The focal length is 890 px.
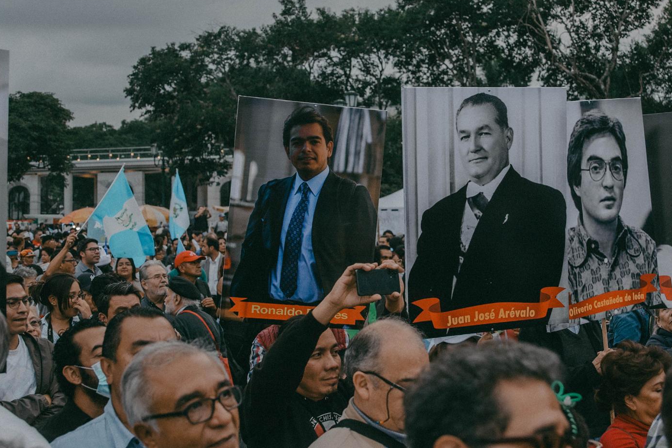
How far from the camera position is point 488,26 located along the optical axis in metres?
36.5

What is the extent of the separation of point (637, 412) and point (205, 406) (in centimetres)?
207

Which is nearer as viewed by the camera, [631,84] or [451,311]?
[451,311]

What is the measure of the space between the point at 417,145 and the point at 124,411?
3473 millimetres

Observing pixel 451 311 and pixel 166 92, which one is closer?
pixel 451 311

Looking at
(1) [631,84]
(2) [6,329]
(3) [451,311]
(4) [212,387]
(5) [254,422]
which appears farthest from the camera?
(1) [631,84]

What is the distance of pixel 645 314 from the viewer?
7.46 metres

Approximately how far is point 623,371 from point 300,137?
2.90 m

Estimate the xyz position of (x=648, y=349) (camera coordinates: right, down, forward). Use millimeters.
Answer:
(1355, 541, 3785)

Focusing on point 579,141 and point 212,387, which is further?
point 579,141

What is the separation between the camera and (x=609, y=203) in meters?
7.08

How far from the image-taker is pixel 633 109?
718 cm

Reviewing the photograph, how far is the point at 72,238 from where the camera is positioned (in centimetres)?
751

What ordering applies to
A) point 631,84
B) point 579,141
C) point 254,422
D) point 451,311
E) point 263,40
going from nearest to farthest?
point 254,422 → point 451,311 → point 579,141 → point 631,84 → point 263,40

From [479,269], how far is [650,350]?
7.39 ft

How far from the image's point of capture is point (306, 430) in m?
4.10

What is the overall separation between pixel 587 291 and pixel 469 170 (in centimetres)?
142

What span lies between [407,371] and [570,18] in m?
34.7

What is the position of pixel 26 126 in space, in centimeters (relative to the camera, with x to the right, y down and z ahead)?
(-1953, -627, 5801)

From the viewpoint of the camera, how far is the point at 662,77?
3658 cm

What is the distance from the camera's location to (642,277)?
7047mm

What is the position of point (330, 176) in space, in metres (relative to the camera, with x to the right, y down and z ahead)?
(-0.03, -0.32, 5.98)

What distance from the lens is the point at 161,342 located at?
2.82 metres
